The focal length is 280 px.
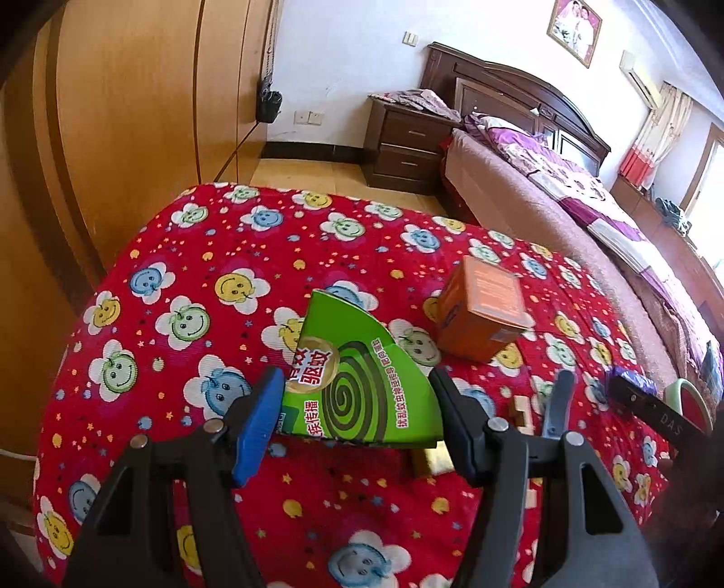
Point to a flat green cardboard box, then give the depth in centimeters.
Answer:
(358, 380), 10.3 centimeters

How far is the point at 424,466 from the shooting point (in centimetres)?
11.1

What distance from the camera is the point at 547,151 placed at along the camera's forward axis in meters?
1.279

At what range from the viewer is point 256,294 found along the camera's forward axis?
0.176 metres

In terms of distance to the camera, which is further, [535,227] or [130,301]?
[535,227]

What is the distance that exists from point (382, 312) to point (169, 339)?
139mm

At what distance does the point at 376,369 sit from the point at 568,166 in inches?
83.65

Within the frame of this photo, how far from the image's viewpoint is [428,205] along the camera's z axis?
150.9cm

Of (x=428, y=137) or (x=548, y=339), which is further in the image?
(x=428, y=137)

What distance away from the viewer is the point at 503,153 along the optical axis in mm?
1130

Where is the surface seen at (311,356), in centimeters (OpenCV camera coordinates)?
(-1.9, 2.3, 10.9)

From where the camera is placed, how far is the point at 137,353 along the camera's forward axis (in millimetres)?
127

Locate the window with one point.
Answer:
[711, 181]

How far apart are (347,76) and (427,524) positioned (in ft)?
6.031

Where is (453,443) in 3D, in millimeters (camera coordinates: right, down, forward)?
(31, 47, 79)

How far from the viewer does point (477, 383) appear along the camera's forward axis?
0.534ft

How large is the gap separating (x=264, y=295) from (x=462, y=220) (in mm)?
1342

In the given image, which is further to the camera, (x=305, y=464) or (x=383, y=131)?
(x=383, y=131)

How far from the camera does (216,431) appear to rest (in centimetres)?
6.8
